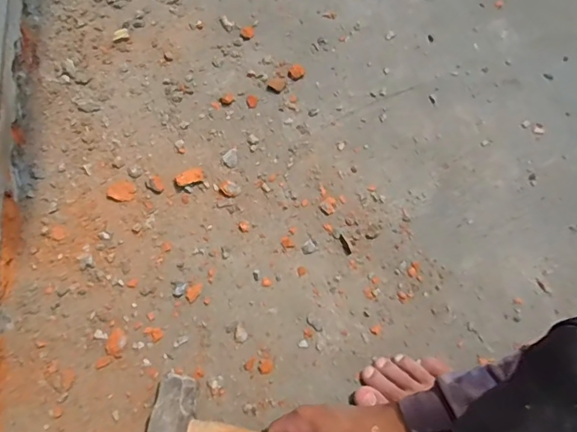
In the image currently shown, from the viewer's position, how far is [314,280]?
577 millimetres

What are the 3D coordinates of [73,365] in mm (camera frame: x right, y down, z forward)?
(-236, 164, 500)

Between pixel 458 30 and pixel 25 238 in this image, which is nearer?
pixel 25 238

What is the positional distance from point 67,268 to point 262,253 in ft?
0.765

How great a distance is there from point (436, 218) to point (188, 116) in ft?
1.109

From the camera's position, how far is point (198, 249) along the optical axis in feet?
1.862

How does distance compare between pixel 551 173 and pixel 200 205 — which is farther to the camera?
pixel 551 173

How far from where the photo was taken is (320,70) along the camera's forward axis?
68.3cm

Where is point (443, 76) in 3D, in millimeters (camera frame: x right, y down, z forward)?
(210, -198, 717)

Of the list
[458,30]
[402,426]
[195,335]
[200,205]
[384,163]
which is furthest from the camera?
[458,30]

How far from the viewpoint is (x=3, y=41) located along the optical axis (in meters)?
0.524

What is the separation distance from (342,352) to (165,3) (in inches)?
21.44

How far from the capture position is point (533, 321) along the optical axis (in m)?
0.613

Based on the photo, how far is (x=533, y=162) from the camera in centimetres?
69.7

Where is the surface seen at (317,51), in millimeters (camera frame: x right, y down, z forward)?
(39, -237, 694)

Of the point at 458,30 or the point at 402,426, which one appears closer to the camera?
the point at 402,426

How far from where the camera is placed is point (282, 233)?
23.22 inches

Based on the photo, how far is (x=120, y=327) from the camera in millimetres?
521

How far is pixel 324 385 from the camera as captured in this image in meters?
0.538

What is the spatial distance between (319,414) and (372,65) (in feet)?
1.563

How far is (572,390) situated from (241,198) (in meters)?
0.449

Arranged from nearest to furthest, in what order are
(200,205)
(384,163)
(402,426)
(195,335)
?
(402,426)
(195,335)
(200,205)
(384,163)

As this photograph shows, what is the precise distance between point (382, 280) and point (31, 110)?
1.652ft
